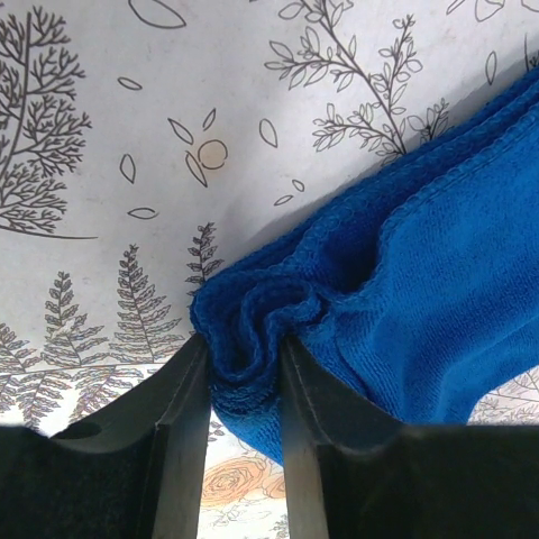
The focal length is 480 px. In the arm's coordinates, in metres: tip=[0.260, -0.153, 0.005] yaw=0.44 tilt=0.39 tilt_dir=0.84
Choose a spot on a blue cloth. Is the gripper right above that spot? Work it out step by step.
Blue cloth: pixel (486, 252)
Going straight down, the gripper lands at: (243, 337)
Offset right in the image ≈ 0.077 m
Offset up in the image ≈ 0.019 m
Image right, in the arm's axes = (cos(yaw), sin(yaw)) = (cos(0.44), sin(0.44)) = (0.905, 0.426)
Image up, in the arm's axes = (-sin(yaw), cos(yaw)) = (-0.426, 0.905)
Move = offset right * image right + offset up * image up = 0.077 * (0.905, 0.426) + 0.019 * (-0.426, 0.905) = (0.062, 0.050) m
New position = tip + move = (0.260, -0.153) + (0.062, 0.050) = (0.322, -0.103) m
Length of the move = sqrt(0.062^2 + 0.050^2) = 0.080 m
Lined up (within 0.02 m)? 0.080 >= 0.02, so no
